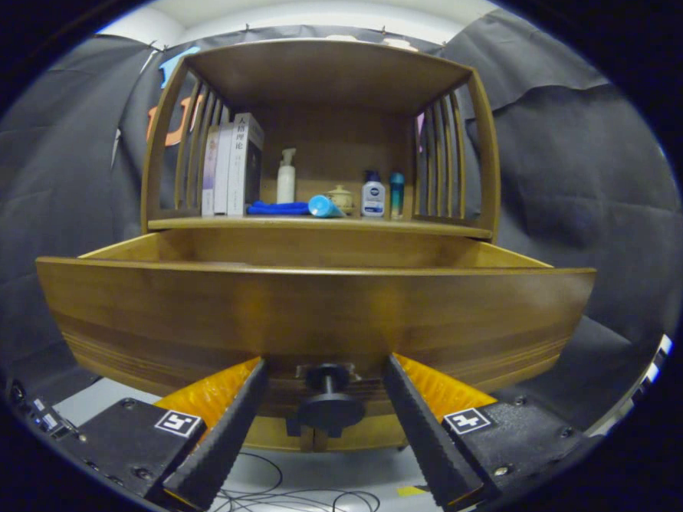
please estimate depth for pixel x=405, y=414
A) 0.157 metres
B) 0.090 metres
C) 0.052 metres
B
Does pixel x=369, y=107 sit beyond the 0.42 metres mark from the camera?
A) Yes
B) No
A
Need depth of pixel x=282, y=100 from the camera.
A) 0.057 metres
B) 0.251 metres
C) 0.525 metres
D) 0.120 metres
C
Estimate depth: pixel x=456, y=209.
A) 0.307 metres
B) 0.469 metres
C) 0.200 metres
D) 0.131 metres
B
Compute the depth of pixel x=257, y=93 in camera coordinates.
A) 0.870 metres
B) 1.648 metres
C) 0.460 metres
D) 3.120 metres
C
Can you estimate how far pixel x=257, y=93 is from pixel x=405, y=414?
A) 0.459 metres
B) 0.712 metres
B
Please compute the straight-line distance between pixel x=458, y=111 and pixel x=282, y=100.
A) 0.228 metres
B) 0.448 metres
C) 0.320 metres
B
